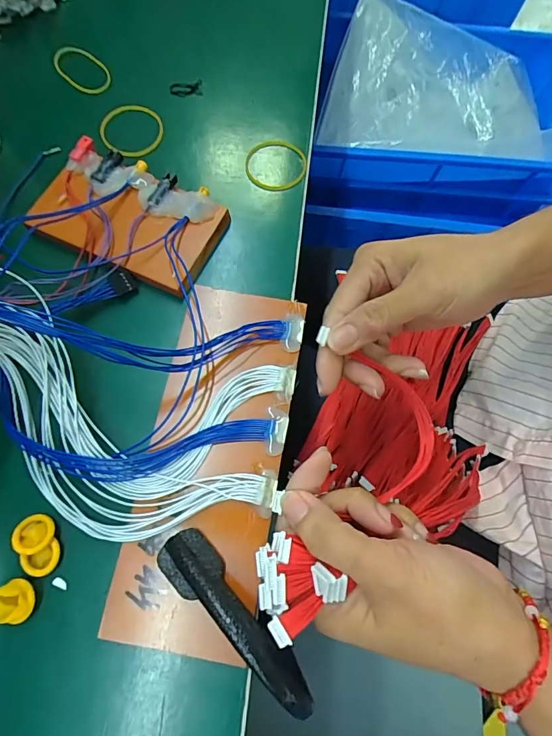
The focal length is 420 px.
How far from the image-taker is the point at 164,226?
28.8 cm

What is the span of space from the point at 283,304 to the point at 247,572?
0.550 feet

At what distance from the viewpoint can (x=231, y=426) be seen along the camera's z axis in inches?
9.39

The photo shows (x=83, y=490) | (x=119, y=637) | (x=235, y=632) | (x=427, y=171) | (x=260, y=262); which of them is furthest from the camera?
(x=427, y=171)

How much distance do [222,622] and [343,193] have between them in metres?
0.694

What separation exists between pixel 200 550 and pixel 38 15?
1.514 ft

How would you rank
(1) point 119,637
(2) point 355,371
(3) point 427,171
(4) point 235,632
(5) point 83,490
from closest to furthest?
1. (4) point 235,632
2. (1) point 119,637
3. (5) point 83,490
4. (2) point 355,371
5. (3) point 427,171

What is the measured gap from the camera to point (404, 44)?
66.6 cm

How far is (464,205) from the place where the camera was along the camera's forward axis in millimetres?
714

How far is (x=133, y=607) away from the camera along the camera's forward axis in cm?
21.0

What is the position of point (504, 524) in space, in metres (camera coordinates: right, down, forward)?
(0.174, 0.119, 0.323)

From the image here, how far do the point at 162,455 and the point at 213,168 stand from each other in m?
0.775

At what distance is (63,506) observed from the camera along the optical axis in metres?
0.228

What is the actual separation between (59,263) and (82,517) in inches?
6.89

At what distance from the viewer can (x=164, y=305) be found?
279mm

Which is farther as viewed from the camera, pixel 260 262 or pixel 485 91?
pixel 485 91

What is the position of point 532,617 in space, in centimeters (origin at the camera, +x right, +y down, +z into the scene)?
(12.2, 11.9, 20.2)

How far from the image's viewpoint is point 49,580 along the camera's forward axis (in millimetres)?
221

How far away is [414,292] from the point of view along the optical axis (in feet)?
0.787

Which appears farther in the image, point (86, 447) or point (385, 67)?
point (385, 67)

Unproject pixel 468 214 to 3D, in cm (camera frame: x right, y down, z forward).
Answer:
(33.3, -26.5, 73.0)

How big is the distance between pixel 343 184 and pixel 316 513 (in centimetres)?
63.1

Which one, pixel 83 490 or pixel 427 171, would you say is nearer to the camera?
pixel 83 490
